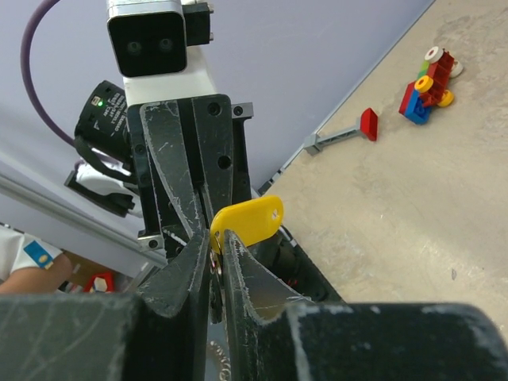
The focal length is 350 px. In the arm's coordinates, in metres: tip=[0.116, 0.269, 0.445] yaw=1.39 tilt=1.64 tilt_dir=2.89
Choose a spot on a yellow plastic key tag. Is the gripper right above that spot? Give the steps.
Yellow plastic key tag: at (253, 217)
Spot straight below the gripper: below the picture
Gap right in the picture ≈ 0.017 m
Gap up in the picture ≈ 0.016 m
Picture right, in the arm's axes = (cos(yaw), sin(yaw)) = (cos(1.39), sin(1.39)) = (0.180, 0.984)
Picture up, in the arm's axes = (-sin(yaw), cos(yaw)) = (-0.984, 0.180)
Move = gap right × picture right + gap up × picture up = 0.017 × (0.180, 0.984) + 0.016 × (-0.984, 0.180) = (-0.013, 0.020) m
Target = tip + move = (0.116, 0.269) + (-0.013, 0.020) = (0.103, 0.289) m
Length of the move = √((-0.013)² + 0.020²) = 0.024 m
Lined up (within 0.02 m)? 0.024 ≥ 0.02, so no
